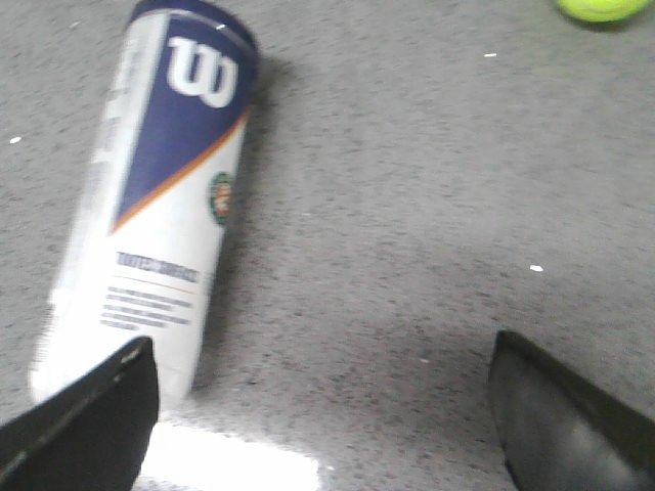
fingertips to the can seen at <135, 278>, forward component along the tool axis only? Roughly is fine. 0.11 m.
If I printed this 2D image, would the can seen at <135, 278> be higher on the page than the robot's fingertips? Yes.
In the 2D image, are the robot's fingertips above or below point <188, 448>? Above.
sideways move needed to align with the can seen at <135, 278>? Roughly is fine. 0.09 m to the left.
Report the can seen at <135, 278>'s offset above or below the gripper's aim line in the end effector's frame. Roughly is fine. 0.03 m down.
